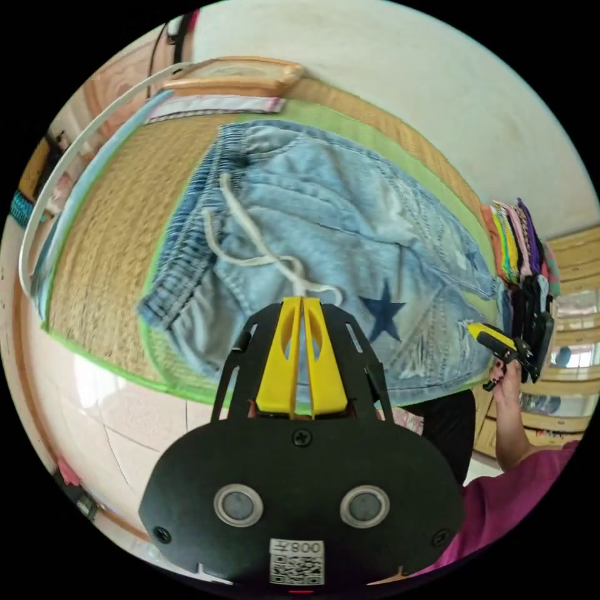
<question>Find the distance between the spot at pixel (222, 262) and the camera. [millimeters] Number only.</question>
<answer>277</answer>
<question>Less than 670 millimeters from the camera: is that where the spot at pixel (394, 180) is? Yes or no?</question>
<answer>Yes.</answer>
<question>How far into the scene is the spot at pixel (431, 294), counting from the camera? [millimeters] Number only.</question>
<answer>446</answer>
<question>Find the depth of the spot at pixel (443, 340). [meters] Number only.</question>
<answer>0.444</answer>
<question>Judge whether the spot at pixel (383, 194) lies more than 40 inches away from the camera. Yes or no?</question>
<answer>No.</answer>
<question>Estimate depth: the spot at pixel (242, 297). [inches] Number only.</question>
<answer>11.1</answer>
